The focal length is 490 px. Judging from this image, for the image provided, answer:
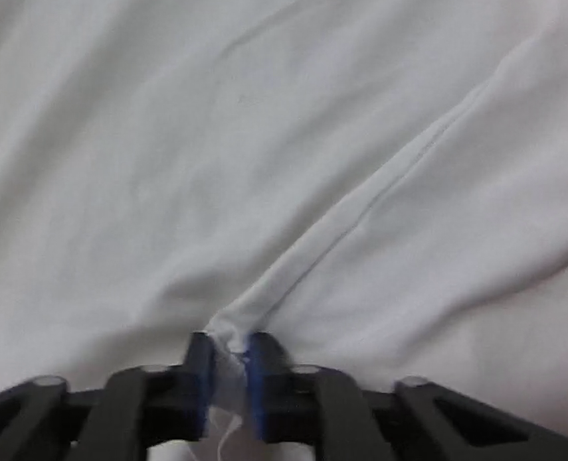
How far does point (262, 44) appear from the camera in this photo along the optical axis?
6.12 inches

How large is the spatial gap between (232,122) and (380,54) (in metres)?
0.05

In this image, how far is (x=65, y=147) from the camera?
0.17 m

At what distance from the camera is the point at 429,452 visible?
68mm

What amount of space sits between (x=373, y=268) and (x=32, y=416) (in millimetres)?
97

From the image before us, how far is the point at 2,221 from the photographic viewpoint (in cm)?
17.1

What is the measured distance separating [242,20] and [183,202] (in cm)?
6.6

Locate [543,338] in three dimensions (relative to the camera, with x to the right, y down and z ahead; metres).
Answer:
(0.073, 0.030, 0.121)

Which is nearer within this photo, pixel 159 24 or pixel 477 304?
pixel 477 304

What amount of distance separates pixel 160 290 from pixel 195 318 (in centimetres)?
1.4

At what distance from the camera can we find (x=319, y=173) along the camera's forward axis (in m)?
0.14

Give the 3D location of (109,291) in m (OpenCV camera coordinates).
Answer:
(-0.058, 0.020, 0.155)

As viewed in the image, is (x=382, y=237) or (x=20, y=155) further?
(x=20, y=155)

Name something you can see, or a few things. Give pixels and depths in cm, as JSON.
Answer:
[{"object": "white shirt", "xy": [241, 48], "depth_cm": 15.7}]

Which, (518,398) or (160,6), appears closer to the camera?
(518,398)

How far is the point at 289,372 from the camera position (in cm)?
9.8

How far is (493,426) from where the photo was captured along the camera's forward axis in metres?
0.07

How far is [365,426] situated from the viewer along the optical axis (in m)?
0.07
